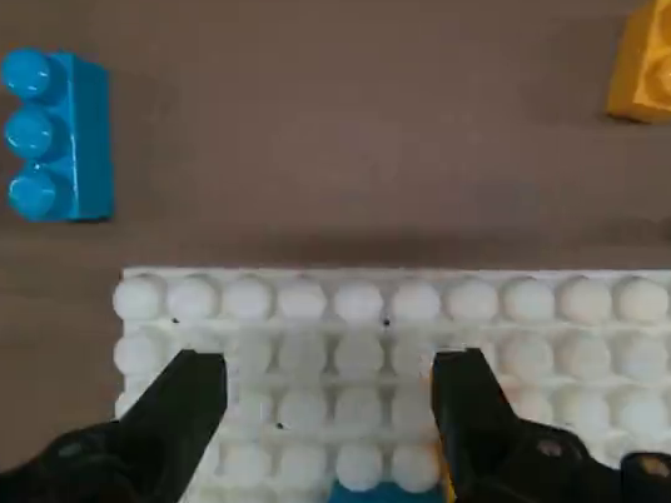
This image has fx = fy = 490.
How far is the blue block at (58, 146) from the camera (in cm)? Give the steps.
Physical span ≈ 9.2 cm
Endpoints: (53, 53), (62, 220)
Span in the image = √((62 − 53)² + (220 − 53)²) = 167 px
Depth = focal length × physical span / span in the image = 490 × 9.2 / 167 = 27.0 cm
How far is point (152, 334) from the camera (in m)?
0.277
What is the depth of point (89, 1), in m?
0.307
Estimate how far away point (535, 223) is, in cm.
30.2
